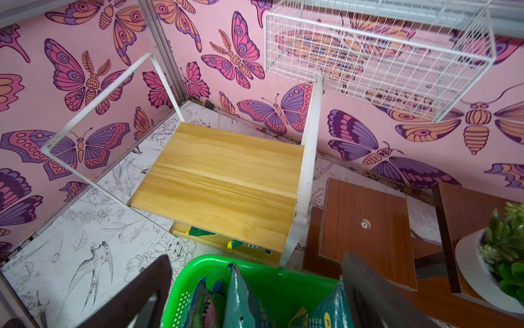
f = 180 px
To get my fingers lined up with the green basket located at <199, 264>, which way and how far do I move sideways? Round it. Spell it out.
=> five inches left
Is the dark brown stepped stand located at <366, 224> at a distance of less than 30 inches from the tips of the gripper fingers? Reply YES or NO.
=> YES
In the approach direction, what's the distance between the fingertips and the green basket located at <199, 264>? Round it. Spell it out.
=> seven inches
